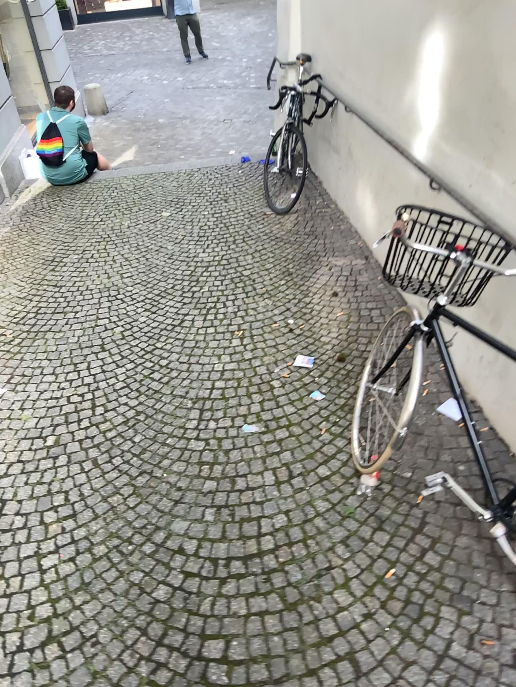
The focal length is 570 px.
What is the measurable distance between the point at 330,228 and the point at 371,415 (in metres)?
2.26

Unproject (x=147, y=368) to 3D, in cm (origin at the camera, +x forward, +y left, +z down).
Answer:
(303, 58, 17)

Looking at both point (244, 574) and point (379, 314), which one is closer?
point (244, 574)

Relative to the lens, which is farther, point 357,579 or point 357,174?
point 357,174

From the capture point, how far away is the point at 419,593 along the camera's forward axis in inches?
73.5

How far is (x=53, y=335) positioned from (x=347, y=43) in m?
2.63

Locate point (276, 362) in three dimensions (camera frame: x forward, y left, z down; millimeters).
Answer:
(2979, -105, 137)

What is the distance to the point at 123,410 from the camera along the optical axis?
2754 mm

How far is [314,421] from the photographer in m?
2.58

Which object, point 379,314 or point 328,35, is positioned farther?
point 328,35

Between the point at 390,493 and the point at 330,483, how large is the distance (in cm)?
23

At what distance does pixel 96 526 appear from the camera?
2201 millimetres

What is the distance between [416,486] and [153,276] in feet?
7.78

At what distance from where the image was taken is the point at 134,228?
4613 millimetres

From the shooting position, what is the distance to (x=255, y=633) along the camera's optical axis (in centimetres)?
181

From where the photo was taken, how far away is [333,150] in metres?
4.54

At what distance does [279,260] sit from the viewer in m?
3.94

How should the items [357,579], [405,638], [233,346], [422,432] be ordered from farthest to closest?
1. [233,346]
2. [422,432]
3. [357,579]
4. [405,638]

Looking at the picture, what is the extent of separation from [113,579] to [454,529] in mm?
1225

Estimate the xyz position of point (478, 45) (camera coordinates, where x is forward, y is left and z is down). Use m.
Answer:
(2.11, -0.82, -1.08)

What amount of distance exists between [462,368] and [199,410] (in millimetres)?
1226

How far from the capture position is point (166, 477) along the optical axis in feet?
7.82

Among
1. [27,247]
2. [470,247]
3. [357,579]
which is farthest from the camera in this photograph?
[27,247]
